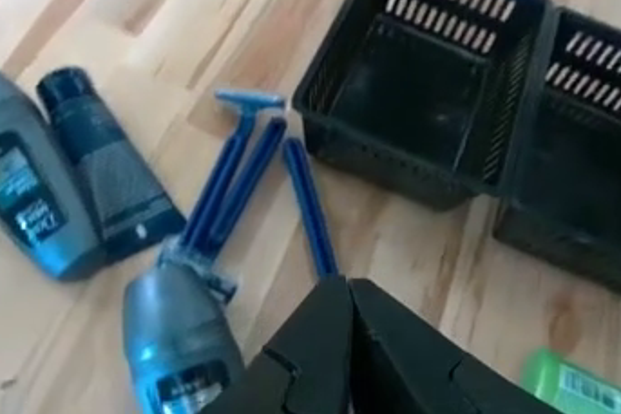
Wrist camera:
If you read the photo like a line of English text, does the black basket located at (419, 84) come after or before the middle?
after
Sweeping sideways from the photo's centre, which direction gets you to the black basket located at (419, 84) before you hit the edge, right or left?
right
